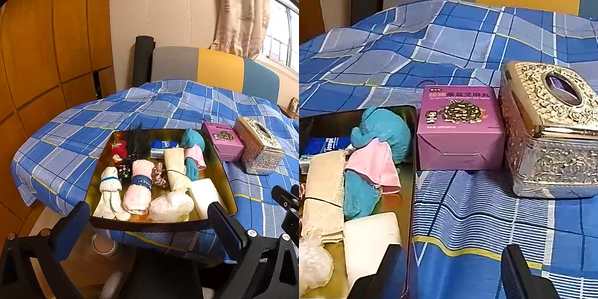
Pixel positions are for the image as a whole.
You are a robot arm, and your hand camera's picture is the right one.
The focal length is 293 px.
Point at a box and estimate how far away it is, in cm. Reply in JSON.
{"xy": [461, 131], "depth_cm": 33.3}
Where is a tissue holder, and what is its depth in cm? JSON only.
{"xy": [560, 131], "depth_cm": 27.0}
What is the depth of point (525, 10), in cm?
84.3
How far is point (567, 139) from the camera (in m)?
0.272
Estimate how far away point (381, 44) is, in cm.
68.6
